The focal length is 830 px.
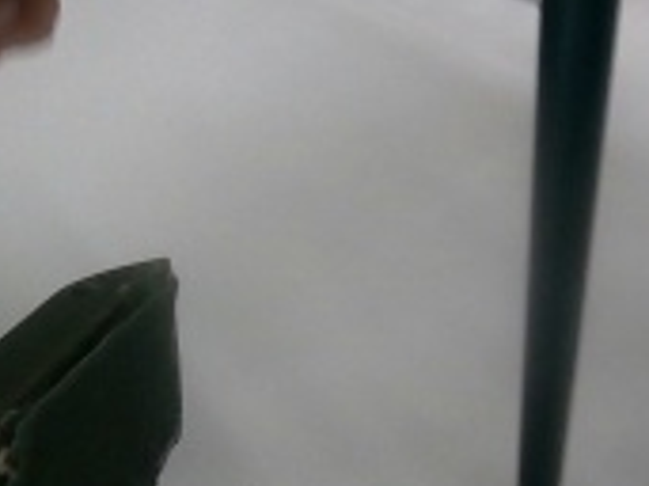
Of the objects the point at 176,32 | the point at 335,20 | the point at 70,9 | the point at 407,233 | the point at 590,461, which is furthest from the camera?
the point at 70,9

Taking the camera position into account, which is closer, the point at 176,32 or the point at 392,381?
the point at 392,381

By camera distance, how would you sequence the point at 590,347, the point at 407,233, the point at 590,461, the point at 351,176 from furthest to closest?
the point at 351,176 > the point at 407,233 > the point at 590,347 > the point at 590,461

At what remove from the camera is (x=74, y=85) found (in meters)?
0.42

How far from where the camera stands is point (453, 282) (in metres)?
0.26

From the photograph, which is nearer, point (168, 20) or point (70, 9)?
point (168, 20)

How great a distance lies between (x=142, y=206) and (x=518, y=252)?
0.16 metres

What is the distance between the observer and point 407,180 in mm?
295

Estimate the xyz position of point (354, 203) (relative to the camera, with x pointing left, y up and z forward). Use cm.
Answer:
(-1.2, 1.4, 29.7)

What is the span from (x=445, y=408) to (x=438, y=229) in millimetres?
68

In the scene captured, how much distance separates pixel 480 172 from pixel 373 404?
0.308ft

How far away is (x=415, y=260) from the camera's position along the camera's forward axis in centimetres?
26.9

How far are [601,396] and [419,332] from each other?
0.06m

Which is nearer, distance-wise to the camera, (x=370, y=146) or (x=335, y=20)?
(x=370, y=146)

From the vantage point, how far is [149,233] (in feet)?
1.07

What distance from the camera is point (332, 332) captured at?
10.31 inches

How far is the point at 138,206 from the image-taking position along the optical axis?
339 millimetres

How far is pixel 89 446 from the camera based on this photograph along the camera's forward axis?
0.246ft

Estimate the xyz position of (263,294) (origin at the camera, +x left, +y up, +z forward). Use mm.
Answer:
(19, -17, 283)

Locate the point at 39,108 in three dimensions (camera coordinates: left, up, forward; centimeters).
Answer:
(13.4, 6.4, 41.6)

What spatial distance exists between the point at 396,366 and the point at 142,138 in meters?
0.18

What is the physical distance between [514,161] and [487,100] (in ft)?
0.12

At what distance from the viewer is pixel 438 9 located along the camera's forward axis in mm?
359
